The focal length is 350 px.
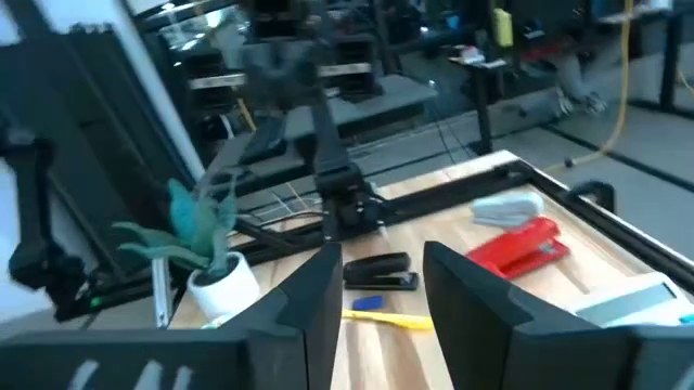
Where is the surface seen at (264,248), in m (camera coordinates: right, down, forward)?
(-0.185, 0.109, 0.720)

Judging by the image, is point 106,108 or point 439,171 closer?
point 106,108

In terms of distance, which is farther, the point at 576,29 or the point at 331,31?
the point at 576,29

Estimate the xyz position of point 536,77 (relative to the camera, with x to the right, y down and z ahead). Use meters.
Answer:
(1.733, -1.128, 3.317)

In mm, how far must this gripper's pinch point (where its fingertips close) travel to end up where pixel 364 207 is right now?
596

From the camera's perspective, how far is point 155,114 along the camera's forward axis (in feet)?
10.004

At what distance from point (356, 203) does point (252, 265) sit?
0.799ft

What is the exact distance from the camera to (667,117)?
2.562 m

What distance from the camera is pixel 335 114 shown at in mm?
1088

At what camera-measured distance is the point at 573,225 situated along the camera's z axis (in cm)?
54.6

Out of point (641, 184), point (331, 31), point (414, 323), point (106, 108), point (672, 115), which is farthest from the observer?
point (672, 115)

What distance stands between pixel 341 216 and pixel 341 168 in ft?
0.330

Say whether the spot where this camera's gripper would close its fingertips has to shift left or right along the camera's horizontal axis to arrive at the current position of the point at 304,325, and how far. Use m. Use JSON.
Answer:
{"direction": "left", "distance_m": 0.019}

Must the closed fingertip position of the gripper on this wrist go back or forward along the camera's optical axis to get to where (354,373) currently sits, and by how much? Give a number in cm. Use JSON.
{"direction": "forward", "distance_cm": 31.6}

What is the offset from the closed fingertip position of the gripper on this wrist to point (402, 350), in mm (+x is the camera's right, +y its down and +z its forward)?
(50, 174, 324)

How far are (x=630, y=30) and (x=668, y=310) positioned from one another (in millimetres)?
2525

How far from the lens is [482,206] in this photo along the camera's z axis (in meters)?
0.610

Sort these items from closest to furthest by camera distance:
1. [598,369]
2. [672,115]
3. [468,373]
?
[598,369]
[468,373]
[672,115]

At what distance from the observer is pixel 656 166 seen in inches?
80.99

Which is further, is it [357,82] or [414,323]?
[414,323]

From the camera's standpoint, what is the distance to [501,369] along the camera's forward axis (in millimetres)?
61

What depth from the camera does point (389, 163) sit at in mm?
3194

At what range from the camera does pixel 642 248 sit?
45.4 cm

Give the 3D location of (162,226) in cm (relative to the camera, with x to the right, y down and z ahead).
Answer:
(-35.4, 5.8, 64.4)

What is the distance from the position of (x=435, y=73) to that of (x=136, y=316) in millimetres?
3406

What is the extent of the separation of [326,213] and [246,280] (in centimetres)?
21.2

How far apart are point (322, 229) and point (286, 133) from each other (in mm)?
444
